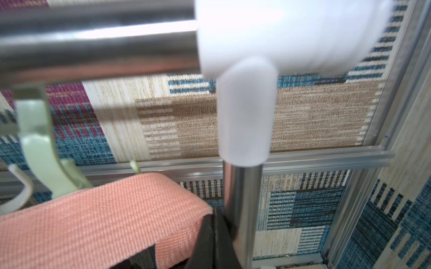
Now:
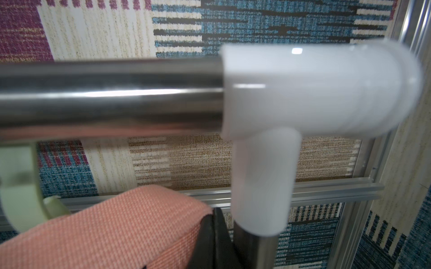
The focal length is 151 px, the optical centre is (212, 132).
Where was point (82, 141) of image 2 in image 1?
[96, 113]
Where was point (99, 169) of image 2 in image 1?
[115, 140]
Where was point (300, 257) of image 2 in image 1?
[304, 222]
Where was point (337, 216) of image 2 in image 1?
[343, 184]
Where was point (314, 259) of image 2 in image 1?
[317, 224]
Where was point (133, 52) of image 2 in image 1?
hidden
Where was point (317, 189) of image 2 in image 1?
[322, 157]
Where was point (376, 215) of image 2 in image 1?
[384, 183]
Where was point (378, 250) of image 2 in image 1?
[381, 215]
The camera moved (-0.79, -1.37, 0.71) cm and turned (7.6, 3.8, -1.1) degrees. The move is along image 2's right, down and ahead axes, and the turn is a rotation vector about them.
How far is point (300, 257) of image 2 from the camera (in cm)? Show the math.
In image 1: (304, 222)
Lens distortion: small, but non-square pixels can throw off triangulation
Depth by eye ≈ 42.1 cm
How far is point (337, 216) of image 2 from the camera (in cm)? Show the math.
In image 1: (343, 184)
Lens distortion: small, but non-square pixels can throw off triangulation
Depth by eye ≈ 39.2 cm
